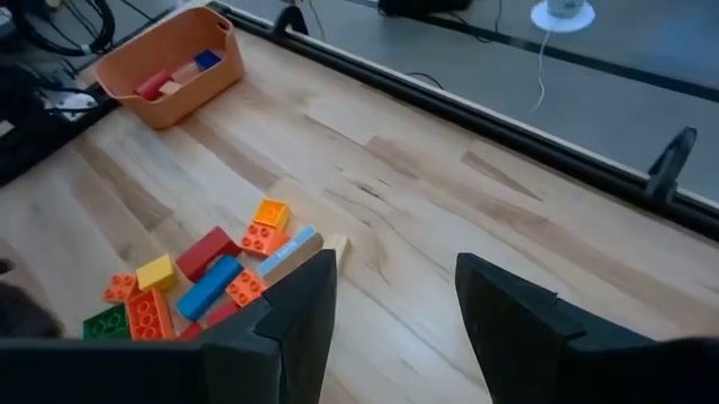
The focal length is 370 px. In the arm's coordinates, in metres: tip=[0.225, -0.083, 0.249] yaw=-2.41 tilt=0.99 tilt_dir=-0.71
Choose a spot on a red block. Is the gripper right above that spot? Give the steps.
Red block: pixel (216, 246)
Going straight down, the gripper lands at: (434, 396)
Gap right in the image ≈ -0.221 m
Gap up in the image ≈ 0.146 m
Image right, in the arm's axes = (cos(yaw), sin(yaw)) = (cos(-2.41), sin(-2.41)) = (-0.744, -0.668)
Image up, in the arm's axes = (-sin(yaw), cos(yaw)) = (0.668, -0.744)
Move = gap right × image right + gap up × image up = -0.221 × (-0.744, -0.668) + 0.146 × (0.668, -0.744) = (0.262, 0.039) m
Target = tip + move = (0.225, -0.083) + (0.262, 0.039) = (0.487, -0.044) m
Length of the move = √(0.262² + 0.039²) = 0.265 m
Lined up (within 0.02 m)? 0.265 ≥ 0.02, so no
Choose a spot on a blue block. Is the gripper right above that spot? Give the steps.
Blue block: pixel (200, 296)
Going straight down, the gripper lands at: (434, 396)
Gap right in the image ≈ -0.235 m
Gap up in the image ≈ 0.096 m
Image right, in the arm's axes = (cos(yaw), sin(yaw)) = (cos(-2.41), sin(-2.41)) = (-0.744, -0.668)
Image up, in the arm's axes = (-sin(yaw), cos(yaw)) = (0.668, -0.744)
Move = gap right × image right + gap up × image up = -0.235 × (-0.744, -0.668) + 0.096 × (0.668, -0.744) = (0.239, 0.086) m
Target = tip + move = (0.225, -0.083) + (0.239, 0.086) = (0.464, 0.003) m
Length of the move = √(0.239² + 0.086²) = 0.254 m
Lined up (within 0.02 m)? 0.254 ≥ 0.02, so no
